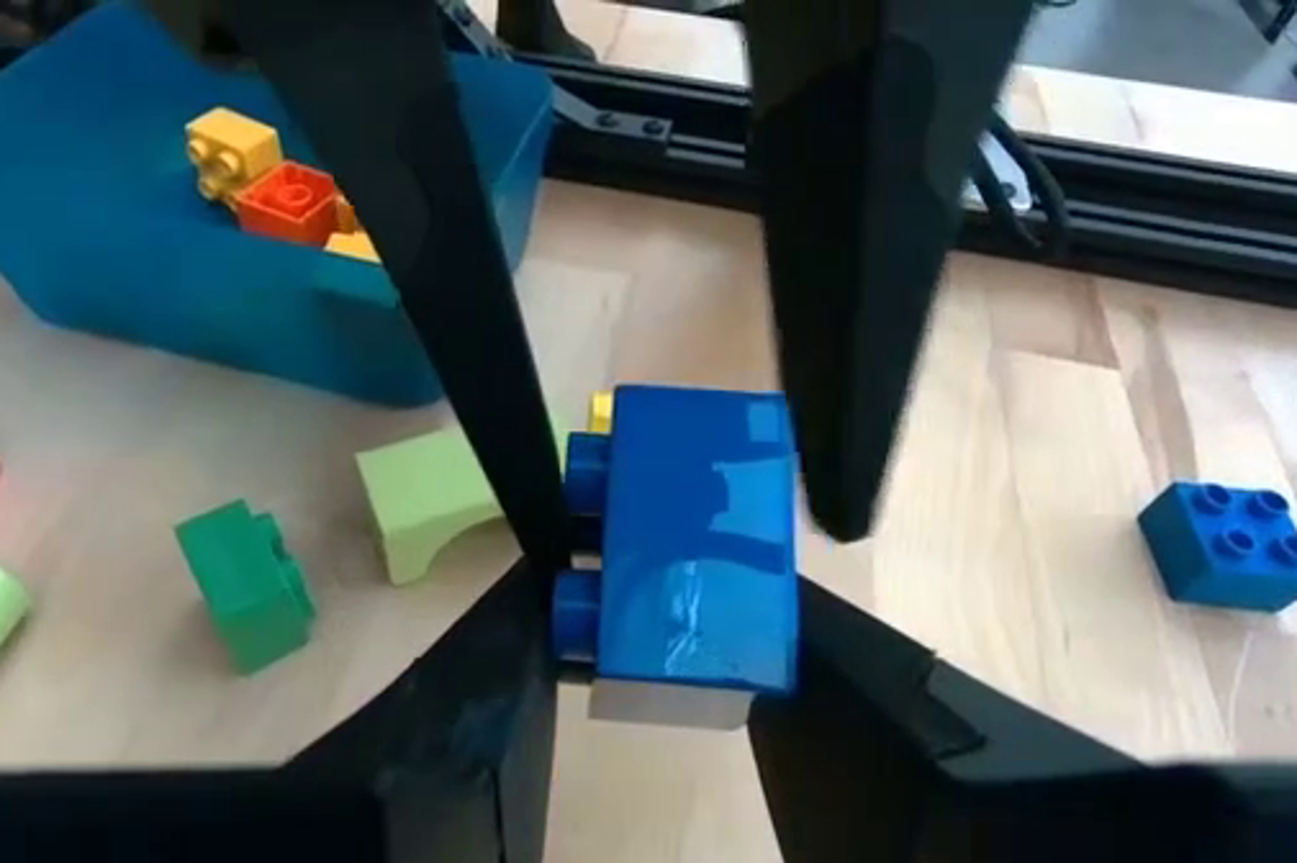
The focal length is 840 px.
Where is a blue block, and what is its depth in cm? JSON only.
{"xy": [1236, 561], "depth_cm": 23.7}
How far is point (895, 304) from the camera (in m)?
0.083
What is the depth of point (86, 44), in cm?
31.3
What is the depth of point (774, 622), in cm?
7.9
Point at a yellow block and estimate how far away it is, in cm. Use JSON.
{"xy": [232, 139], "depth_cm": 32.2}
